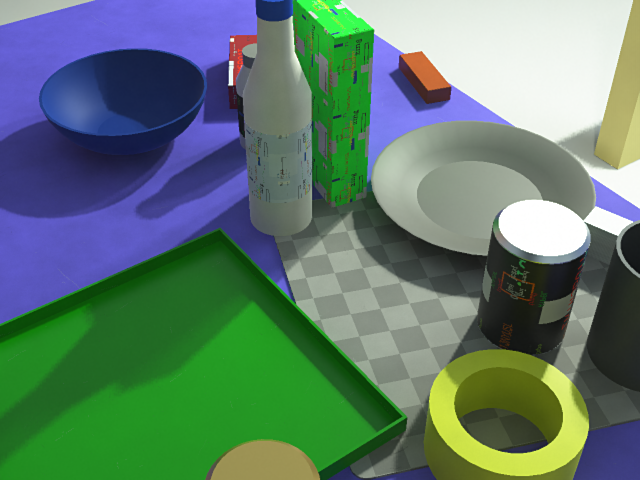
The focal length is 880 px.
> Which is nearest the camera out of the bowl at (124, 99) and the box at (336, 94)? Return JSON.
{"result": "box"}
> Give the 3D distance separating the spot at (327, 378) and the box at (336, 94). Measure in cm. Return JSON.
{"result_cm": 25.3}
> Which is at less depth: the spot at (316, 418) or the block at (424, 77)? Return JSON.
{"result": "spot at (316, 418)"}
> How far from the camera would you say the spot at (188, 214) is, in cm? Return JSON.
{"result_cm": 85.8}
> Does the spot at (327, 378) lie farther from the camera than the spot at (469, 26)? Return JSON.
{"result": false}
